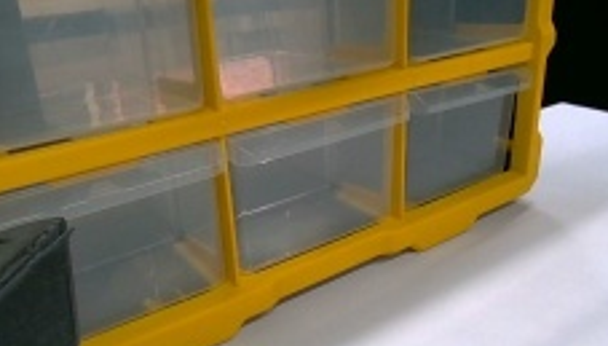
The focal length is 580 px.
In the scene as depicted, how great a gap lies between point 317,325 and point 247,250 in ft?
0.181

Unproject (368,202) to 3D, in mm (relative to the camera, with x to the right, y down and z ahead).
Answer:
(39, 19, 360)

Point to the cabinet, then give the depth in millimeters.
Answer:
[159,124], 253 millimeters

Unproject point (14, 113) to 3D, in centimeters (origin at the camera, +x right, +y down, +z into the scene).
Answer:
(-11.1, -2.3, 21.9)

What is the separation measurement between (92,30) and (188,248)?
0.113m

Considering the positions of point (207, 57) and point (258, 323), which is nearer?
point (207, 57)

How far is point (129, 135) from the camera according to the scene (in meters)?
0.244

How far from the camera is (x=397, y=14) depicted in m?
0.326

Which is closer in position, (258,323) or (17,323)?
(17,323)

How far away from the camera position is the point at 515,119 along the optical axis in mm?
424

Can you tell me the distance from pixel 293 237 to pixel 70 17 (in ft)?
0.548

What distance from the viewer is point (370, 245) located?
0.354 meters

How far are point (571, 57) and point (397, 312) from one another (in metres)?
0.952

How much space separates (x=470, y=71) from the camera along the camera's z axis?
1.212 feet

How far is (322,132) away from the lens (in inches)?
11.98

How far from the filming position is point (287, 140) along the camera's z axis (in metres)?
0.292

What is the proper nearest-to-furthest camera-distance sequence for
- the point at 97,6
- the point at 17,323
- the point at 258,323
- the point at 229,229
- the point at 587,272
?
the point at 17,323 < the point at 97,6 < the point at 229,229 < the point at 258,323 < the point at 587,272

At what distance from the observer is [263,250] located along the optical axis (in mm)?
318
